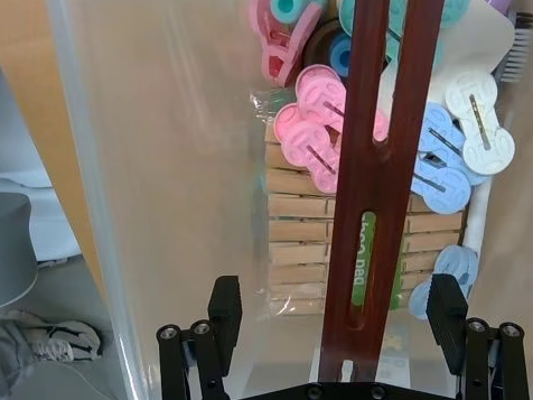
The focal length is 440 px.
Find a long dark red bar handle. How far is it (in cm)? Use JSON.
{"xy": [375, 170], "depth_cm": 11.2}
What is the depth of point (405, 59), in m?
0.113
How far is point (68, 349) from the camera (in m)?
1.052
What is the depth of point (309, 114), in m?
0.227
